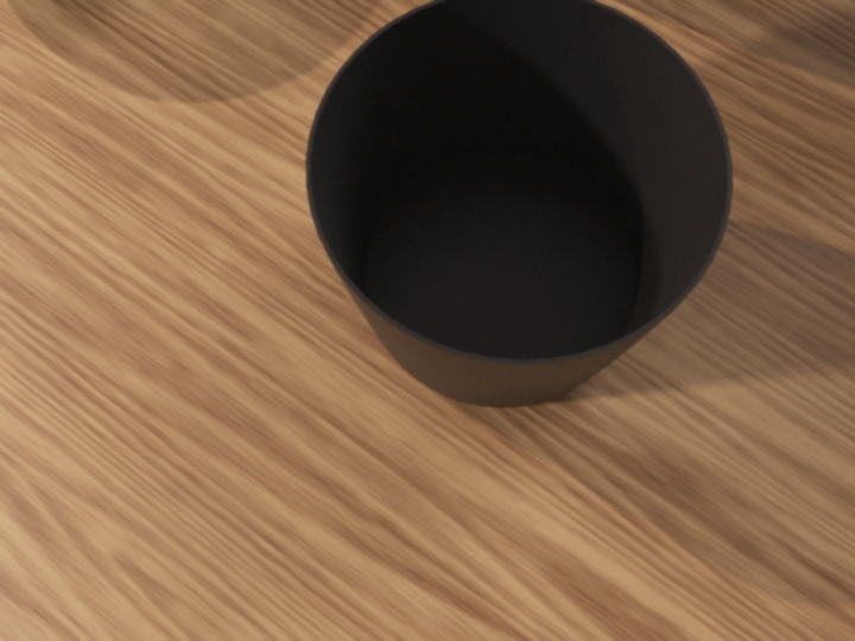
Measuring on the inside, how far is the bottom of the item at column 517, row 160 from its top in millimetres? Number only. 73
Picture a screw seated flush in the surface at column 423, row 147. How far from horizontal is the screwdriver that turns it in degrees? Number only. 7
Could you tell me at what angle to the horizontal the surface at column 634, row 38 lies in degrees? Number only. 86
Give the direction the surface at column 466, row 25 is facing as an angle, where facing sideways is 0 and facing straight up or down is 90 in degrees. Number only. 5
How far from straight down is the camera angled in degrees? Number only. 20
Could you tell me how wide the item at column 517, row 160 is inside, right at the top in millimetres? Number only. 106
